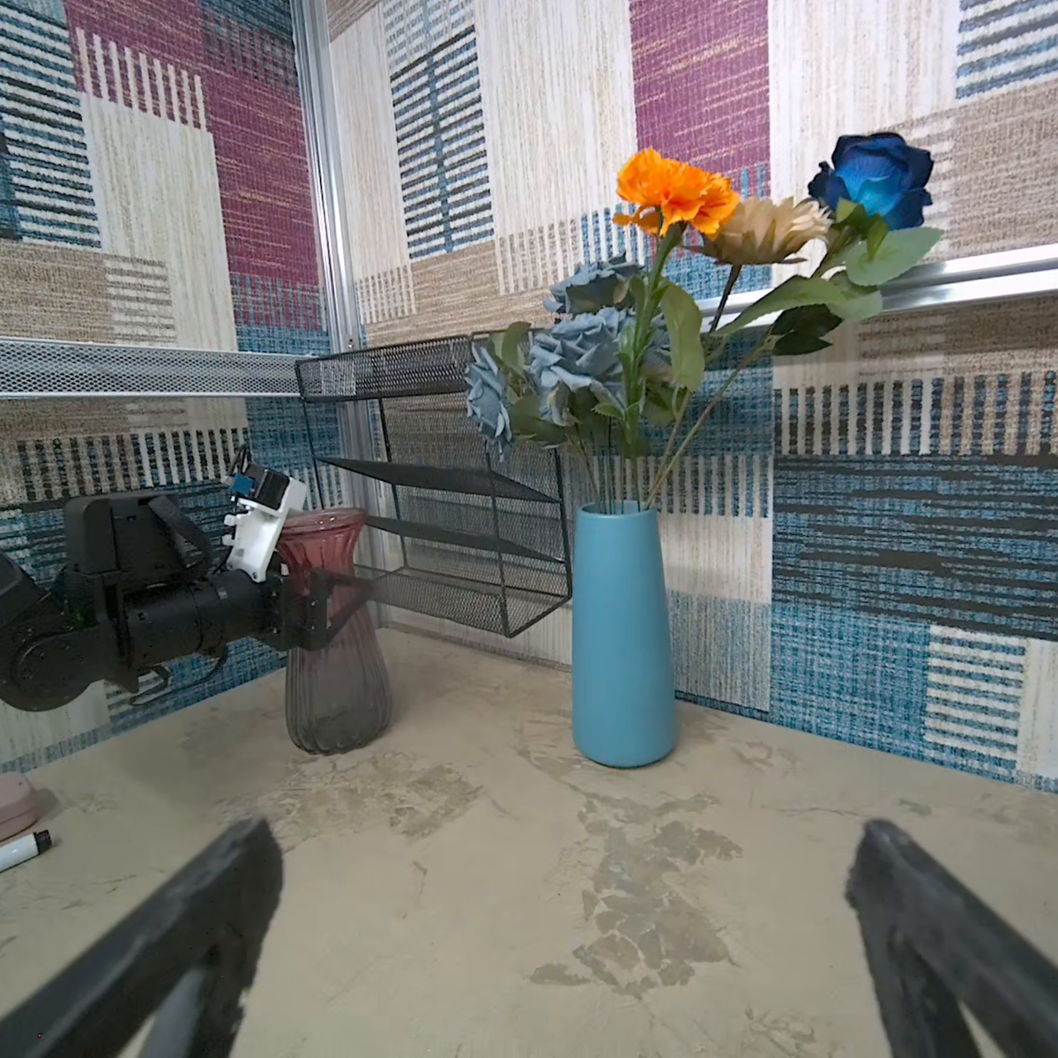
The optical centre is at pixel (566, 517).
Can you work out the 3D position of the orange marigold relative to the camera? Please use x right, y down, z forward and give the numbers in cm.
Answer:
[6.9, -18.1, 35.0]
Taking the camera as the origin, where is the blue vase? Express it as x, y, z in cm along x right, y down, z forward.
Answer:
[5.1, 10.5, 51.4]
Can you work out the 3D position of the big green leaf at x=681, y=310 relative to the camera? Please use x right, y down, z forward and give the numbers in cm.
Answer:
[8.7, -14.5, 43.8]
